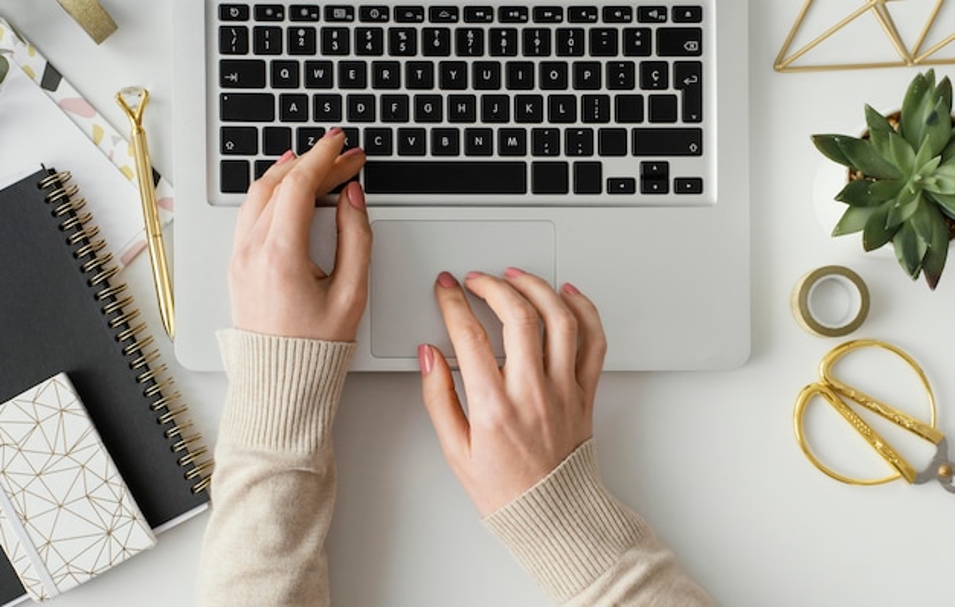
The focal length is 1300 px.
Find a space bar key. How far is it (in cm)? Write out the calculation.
Location: (446, 177)
Opposite edges: (365, 176), (527, 177)
Size in pixels = √((527 − 365)² + (177 − 176)²) = 162 px
Real size ≈ 9.3 cm
Depth = focal length × real size / size in pixels = 1300 × 9.3 / 162 = 74.6 cm
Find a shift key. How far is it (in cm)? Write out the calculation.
Location: (667, 142)
Opposite edges: (633, 142), (702, 141)
Size in pixels = √((702 − 633)² + (142 − 141)²) = 69 px
Real size ≈ 3.9 cm
Depth = focal length × real size / size in pixels = 1300 × 3.9 / 69 = 73.5 cm
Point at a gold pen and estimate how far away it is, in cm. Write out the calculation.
Location: (150, 206)
Opposite edges: (128, 87), (171, 337)
Size in pixels = √((171 − 128)² + (337 − 87)²) = 254 px
Real size ≈ 14.9 cm
Depth = focal length × real size / size in pixels = 1300 × 14.9 / 254 = 76.3 cm
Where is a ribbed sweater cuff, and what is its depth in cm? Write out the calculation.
Location: (281, 389)
Opposite edges: (226, 403), (347, 374)
Size in pixels = √((347 − 226)² + (403 − 374)²) = 124 px
Real size ≈ 6.9 cm
Depth = focal length × real size / size in pixels = 1300 × 6.9 / 124 = 72.3 cm
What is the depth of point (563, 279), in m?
0.75
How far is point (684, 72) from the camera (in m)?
0.75
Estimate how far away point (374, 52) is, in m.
0.74
